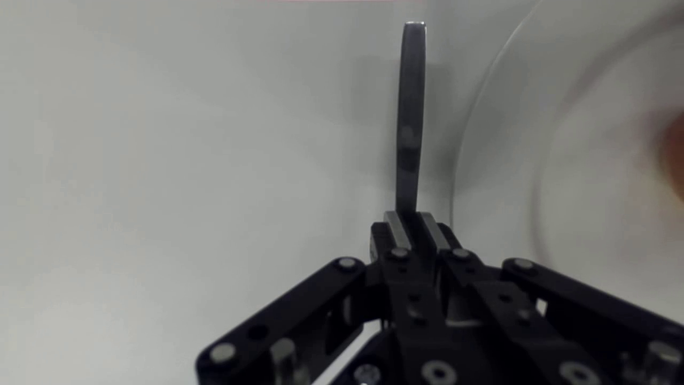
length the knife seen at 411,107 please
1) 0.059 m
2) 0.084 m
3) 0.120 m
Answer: 2) 0.084 m
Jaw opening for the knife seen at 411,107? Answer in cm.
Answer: 1.2 cm
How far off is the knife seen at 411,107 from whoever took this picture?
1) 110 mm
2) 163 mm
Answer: 2) 163 mm
